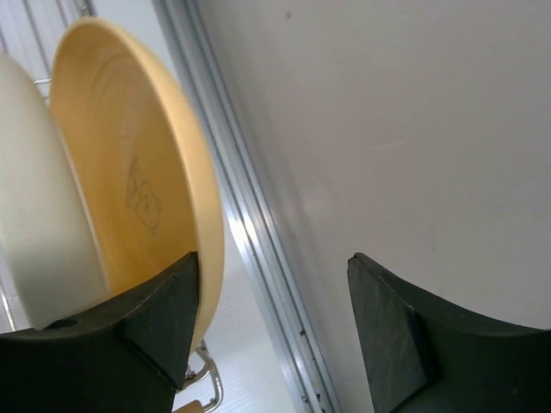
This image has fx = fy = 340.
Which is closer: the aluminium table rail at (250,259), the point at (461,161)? point at (461,161)
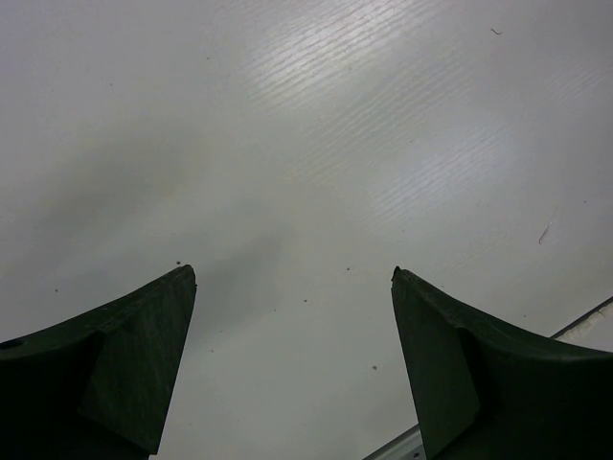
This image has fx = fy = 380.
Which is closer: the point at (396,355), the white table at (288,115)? white table at (288,115)
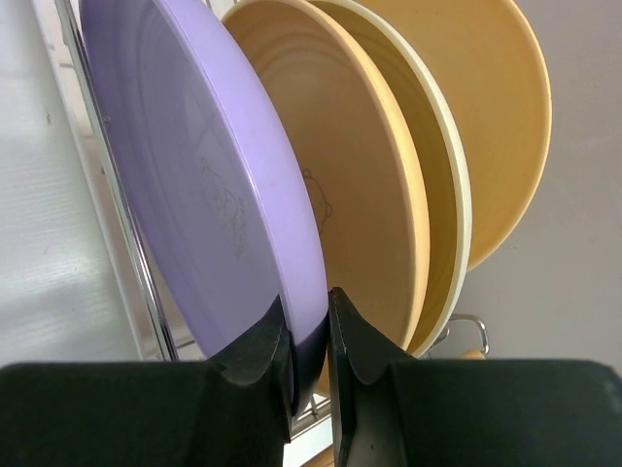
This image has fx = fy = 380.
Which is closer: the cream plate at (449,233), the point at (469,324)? cream plate at (449,233)
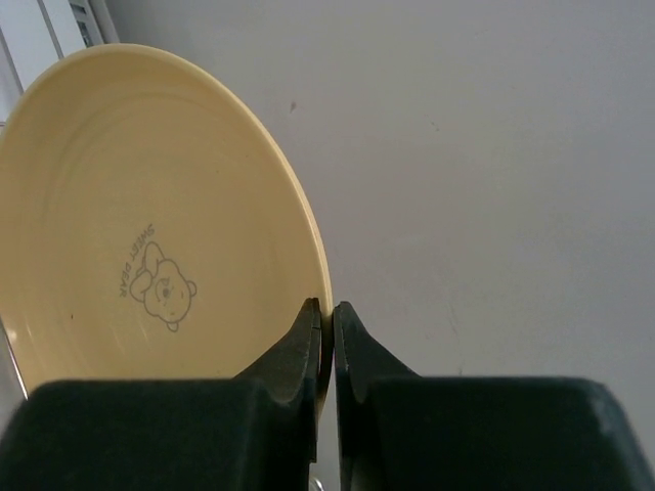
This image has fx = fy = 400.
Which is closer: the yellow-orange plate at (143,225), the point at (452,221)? yellow-orange plate at (143,225)
